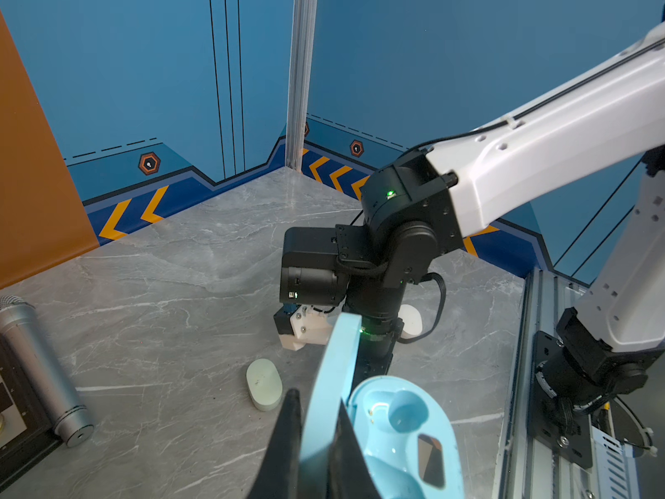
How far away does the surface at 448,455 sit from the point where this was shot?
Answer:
About 0.103 metres
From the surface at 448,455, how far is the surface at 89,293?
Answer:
About 0.550 metres
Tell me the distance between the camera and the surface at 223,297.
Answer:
About 0.475 metres
